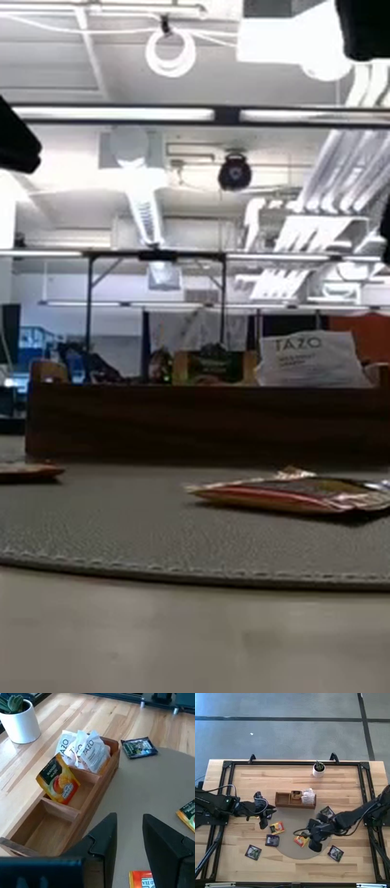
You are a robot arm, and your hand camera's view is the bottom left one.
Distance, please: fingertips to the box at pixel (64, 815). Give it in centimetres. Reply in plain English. Distance from the fingertips to the box at pixel (64, 815): 19 cm.
